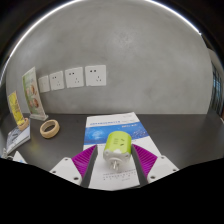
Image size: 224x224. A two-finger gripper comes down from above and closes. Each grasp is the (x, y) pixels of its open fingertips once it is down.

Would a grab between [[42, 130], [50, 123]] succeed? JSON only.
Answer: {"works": false, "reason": "too_narrow"}

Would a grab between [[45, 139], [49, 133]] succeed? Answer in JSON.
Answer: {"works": true}

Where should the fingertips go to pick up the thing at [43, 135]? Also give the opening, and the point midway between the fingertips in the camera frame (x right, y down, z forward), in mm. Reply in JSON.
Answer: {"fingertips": [[39, 133], [46, 131]], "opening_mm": 37, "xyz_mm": [-310, 94, 289]}

